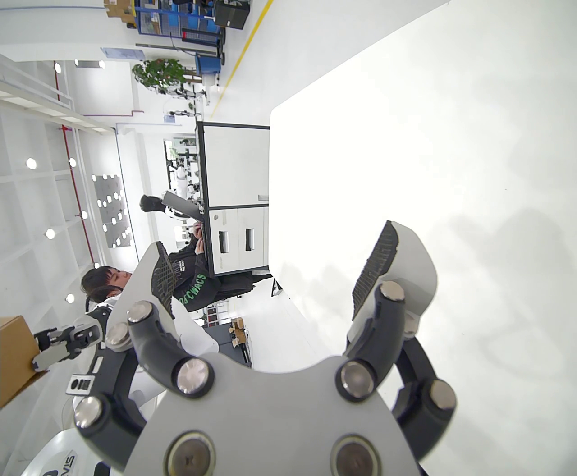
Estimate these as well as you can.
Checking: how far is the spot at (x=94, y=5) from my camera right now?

In camera coordinates, the spot at (x=94, y=5) has a depth of 3141 millimeters.

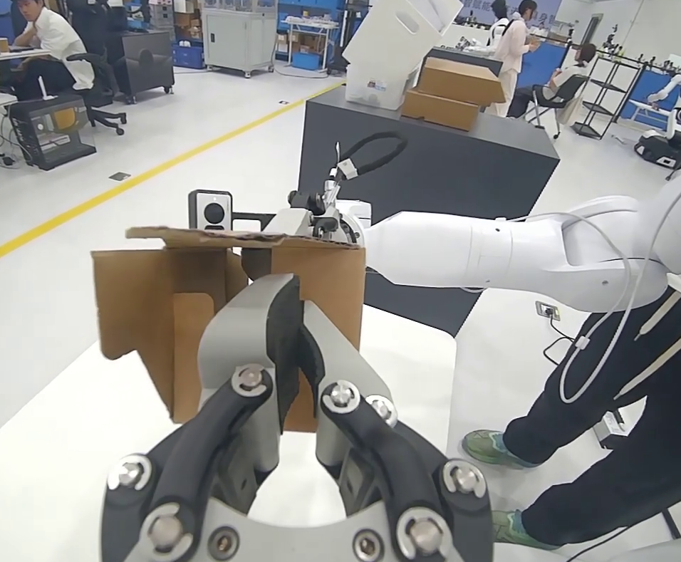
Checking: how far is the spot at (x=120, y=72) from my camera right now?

In camera coordinates, the spot at (x=120, y=72) has a depth of 3347 millimeters.

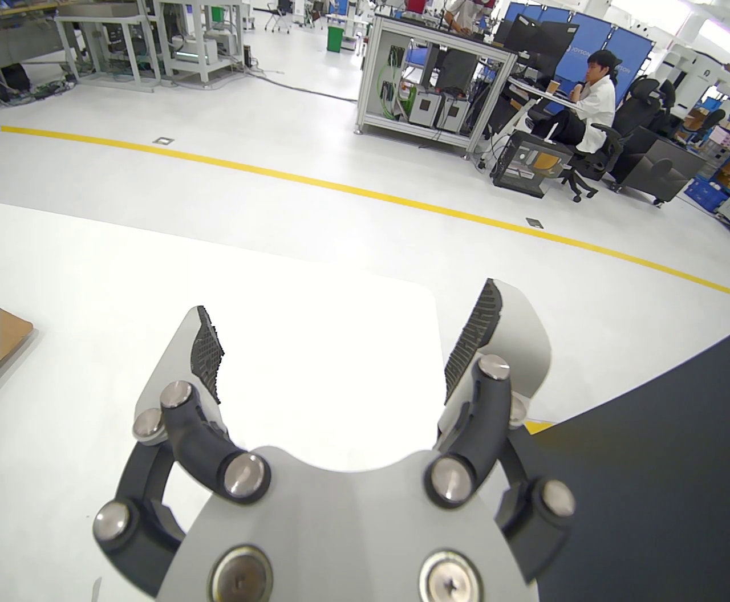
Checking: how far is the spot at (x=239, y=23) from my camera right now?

In camera coordinates, the spot at (x=239, y=23) has a depth of 3254 millimeters.

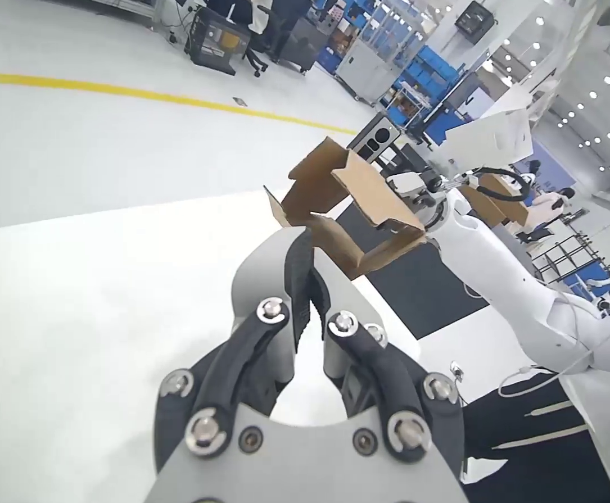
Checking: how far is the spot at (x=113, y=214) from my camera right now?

In camera coordinates, the spot at (x=113, y=214) has a depth of 456 millimeters.

